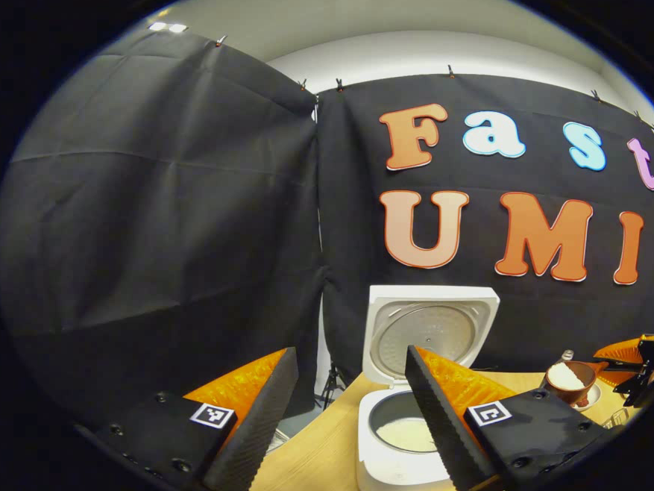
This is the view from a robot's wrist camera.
Estimate the distance between the camera and the surface at (451, 95). Measure in metres.
approximately 0.696 m

Find the depth of the surface at (325, 140). Measure in metres.
approximately 1.054 m

Are the camera and the surface at (500, 324) more than 0.49 m apart? Return a boolean.
true

For this photo, is the surface at (258, 340) or the surface at (302, 116) closer to the camera?
the surface at (258, 340)

Please determine how far apart the surface at (325, 140) and the surface at (302, 116) are. Measure in metres.
approximately 0.186 m

Measure how far the surface at (338, 376) and the surface at (451, 95) are from each other. Measure in metres.
approximately 1.663 m

From where the camera sits, does the surface at (338, 376) lie nearer than the surface at (458, 209)? Return a boolean.
false

